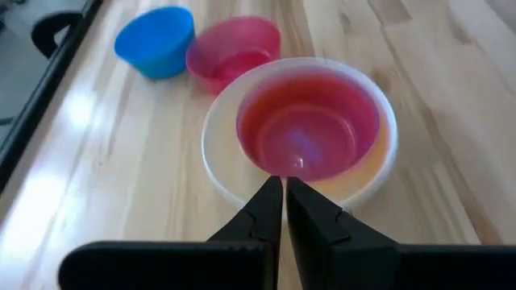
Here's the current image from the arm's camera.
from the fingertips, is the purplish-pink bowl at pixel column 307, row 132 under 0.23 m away Yes
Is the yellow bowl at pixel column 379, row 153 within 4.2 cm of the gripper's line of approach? No
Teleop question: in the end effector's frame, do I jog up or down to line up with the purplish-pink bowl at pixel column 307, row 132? Down
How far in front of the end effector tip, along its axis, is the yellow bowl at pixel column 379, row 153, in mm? Roughly 92 mm
